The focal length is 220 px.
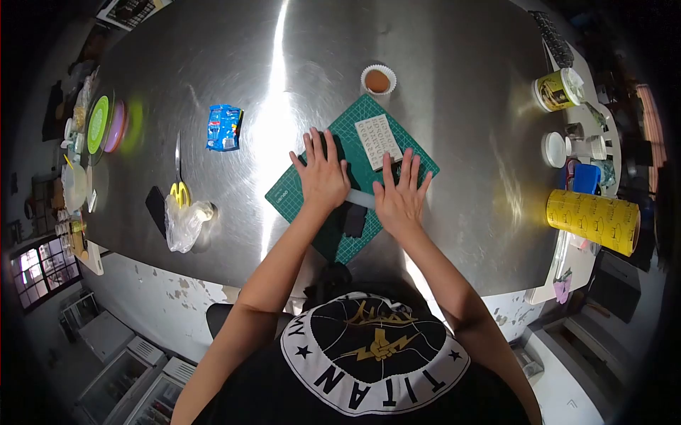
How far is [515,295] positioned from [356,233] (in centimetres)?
185.7

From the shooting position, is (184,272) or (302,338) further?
(184,272)

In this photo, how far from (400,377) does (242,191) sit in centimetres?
44.6

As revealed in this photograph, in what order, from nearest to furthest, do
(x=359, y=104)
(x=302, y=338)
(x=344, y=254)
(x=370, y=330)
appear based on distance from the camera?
(x=302, y=338) < (x=370, y=330) < (x=359, y=104) < (x=344, y=254)

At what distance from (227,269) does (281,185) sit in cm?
25.7

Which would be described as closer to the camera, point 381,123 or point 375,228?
point 381,123

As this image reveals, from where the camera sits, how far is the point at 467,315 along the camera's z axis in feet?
0.921

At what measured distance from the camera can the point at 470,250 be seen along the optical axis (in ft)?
1.445

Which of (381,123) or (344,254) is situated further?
(344,254)

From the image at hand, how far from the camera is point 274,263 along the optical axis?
31.4 centimetres

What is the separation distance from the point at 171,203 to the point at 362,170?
423 millimetres

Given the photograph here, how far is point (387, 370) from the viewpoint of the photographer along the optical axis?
174mm

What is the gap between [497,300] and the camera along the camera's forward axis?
4.315 ft

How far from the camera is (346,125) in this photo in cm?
40.4

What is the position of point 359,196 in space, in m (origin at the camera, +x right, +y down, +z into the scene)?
(0.036, -0.042, 0.423)

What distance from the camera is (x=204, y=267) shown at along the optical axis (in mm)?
476

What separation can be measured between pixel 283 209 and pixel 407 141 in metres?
0.288

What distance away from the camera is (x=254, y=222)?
0.461 m

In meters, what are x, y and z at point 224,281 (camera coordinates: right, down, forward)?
(-0.298, 0.162, 0.482)

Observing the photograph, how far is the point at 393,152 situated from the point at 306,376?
0.380m

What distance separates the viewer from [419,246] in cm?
35.6

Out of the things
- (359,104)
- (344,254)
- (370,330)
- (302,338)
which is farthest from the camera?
(344,254)

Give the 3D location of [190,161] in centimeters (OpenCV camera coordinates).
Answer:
(-37.4, -14.0, 43.4)
